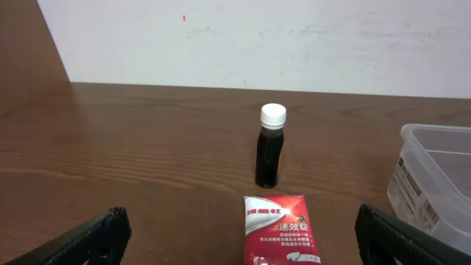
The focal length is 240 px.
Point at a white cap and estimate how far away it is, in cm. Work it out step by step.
Location: (274, 110)
Edge pixels: (273, 103), (273, 129)
Apparent span = 129 - 103 = 26 px
True span ≈ 3.2 cm
Distance from the camera = focal length × true span / apparent span = 240 × 3.2 / 26 = 29.5 cm
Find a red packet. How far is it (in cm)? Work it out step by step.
Location: (280, 241)
Edge pixels: (246, 230), (311, 229)
Apparent span = √((311 - 246)² + (230 - 229)²) = 65 px
True span ≈ 6.4 cm
Distance from the camera = focal length × true span / apparent span = 240 × 6.4 / 65 = 23.6 cm
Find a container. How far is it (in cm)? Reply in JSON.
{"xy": [429, 188], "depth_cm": 22.9}
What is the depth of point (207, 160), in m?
0.38
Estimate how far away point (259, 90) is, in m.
0.61
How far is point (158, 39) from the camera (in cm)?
57.2
